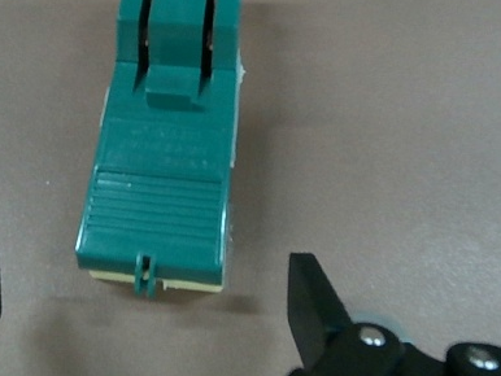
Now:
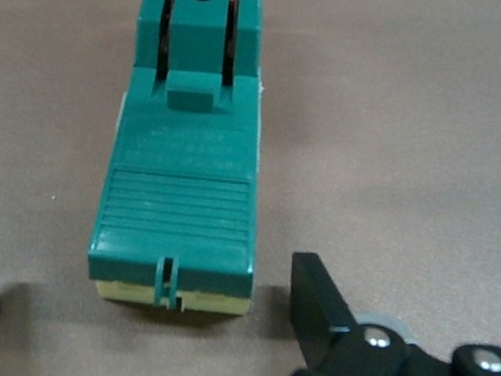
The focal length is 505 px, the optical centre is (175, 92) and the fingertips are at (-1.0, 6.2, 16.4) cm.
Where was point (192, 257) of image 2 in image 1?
[168, 255]
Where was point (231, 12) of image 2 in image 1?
[210, 2]
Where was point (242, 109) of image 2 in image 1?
[218, 105]
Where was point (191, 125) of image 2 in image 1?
[169, 124]
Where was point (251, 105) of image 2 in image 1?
[227, 101]
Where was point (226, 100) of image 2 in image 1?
[204, 95]
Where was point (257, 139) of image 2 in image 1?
[233, 135]
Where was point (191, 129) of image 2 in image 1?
[169, 128]
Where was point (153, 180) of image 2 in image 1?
[133, 181]
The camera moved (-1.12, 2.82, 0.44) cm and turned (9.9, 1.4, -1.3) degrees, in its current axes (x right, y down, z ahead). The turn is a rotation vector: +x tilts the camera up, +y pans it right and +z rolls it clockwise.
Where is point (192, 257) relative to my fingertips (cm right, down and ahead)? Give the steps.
In image 1: (168, 255)
Lens distortion: small
Without the rotation = (168, 255) rotated by (-9.9, -1.4, 1.3) degrees = (150, 358)
Disparity in y = 358 − 257 = 101 px
Pixels from centre = 358 − 92 = 266 px
Depth = (focal length × move down − pixels from centre × move ahead) ÷ disparity = (505 × 2.82 − 266 × 0.44) ÷ 101 = (1424.1 − 117.04) ÷ 101 = 1307.06 ÷ 101 = 12.9 cm
Right of the camera = (x − centre x) × depth ÷ focal length = (192 − 175) × 12.9 ÷ 505 = 0.4 cm
Down from the camera = (y − centre y) × depth ÷ focal length = (257 − 92) × 12.9 ÷ 505 = 4.2 cm
Offset = (right, down, depth) − fingertips = (0.4, 4.2, 12.9) − (-1.0, 6.2, 16.4) = (1.4, -2.0, -3.5) cm
Between the fingers? no
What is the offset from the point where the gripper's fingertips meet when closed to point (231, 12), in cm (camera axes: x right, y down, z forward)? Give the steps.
In image 1: (210, 2)
Lens distortion: small
Without the rotation = (210, 2) rotated by (-9.9, -1.4, 1.3) degrees = (198, 91)
Disparity in y = 91 − 12 = 79 px
Pixels from centre = 91 − 92 = -1 px
Depth = (focal length × move down − pixels from centre × move ahead) ÷ disparity = (505 × 2.82 − (-1) × 0.44) ÷ 79 = (1424.1 − (-0.44)) ÷ 79 = 1424.54 ÷ 79 = 18.0 cm
Right of the camera = (x − centre x) × depth ÷ focal length = (231 − 175) × 18.0 ÷ 505 = 2.0 cm
Down from the camera = (y − centre y) × depth ÷ focal length = (12 − 92) × 18.0 ÷ 505 = -2.9 cm
Offset = (right, down, depth) − fingertips = (2.0, -2.9, 18.0) − (-1.0, 6.2, 16.4) = (3.0, -9.1, 1.6) cm
Between the fingers? no
